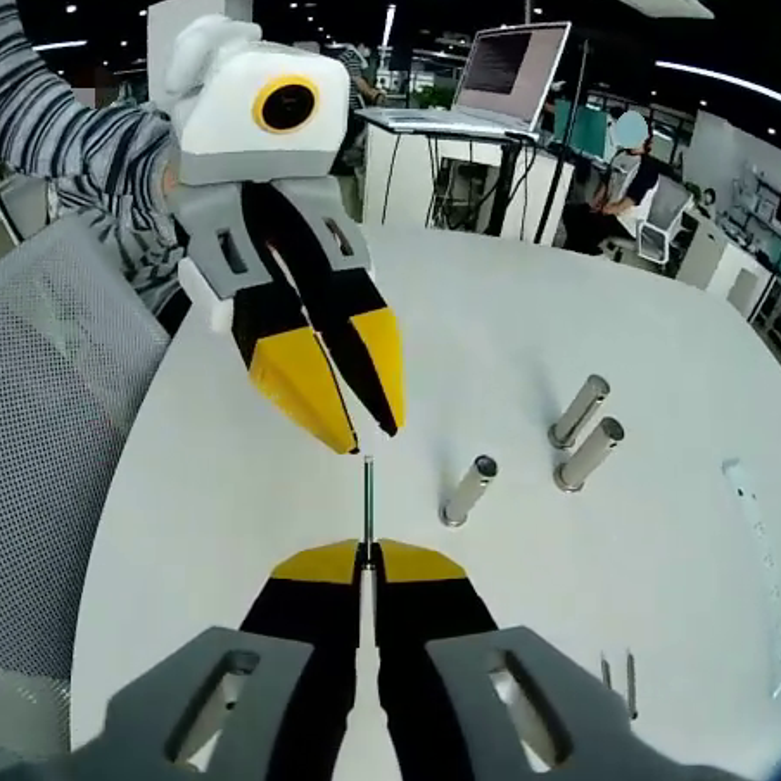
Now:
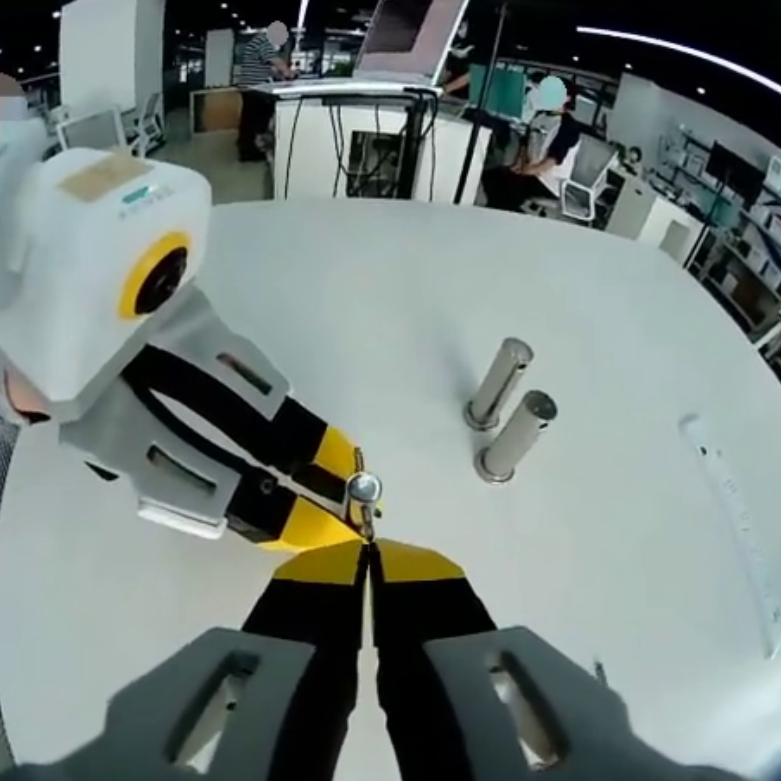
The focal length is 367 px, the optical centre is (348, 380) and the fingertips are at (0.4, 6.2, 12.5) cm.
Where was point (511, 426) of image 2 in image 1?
[586, 446]
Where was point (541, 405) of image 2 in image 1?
[613, 429]
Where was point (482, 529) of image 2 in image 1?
[554, 529]
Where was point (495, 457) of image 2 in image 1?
[570, 470]
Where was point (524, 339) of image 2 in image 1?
[604, 377]
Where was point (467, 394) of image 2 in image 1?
[551, 419]
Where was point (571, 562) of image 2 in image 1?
[619, 566]
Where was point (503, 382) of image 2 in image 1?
[583, 411]
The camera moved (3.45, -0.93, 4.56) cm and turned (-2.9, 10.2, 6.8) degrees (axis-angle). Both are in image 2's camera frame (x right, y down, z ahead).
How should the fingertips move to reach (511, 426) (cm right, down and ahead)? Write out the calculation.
Same point in image 1: (586, 446)
Lens distortion: too large to triangulate
Depth by eye ≈ 17.6 cm
Right of the camera ≈ 8.5 cm
Down from the camera ≈ 2.4 cm
From the fingertips = (right, down, depth) − fingertips = (8.5, 2.4, 17.6) − (0.4, 6.2, 12.5) = (8.1, -3.8, 5.1) cm
Is that point where the fingertips would close? no
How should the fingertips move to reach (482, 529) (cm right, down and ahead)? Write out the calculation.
Same point in image 1: (554, 529)
Lens distortion: too large to triangulate
Depth by eye ≈ 18.2 cm
Right of the camera ≈ 7.5 cm
Down from the camera ≈ 8.3 cm
From the fingertips = (right, down, depth) − fingertips = (7.5, 8.3, 18.2) − (0.4, 6.2, 12.5) = (7.1, 2.1, 5.7) cm
Is that point where the fingertips would close? no
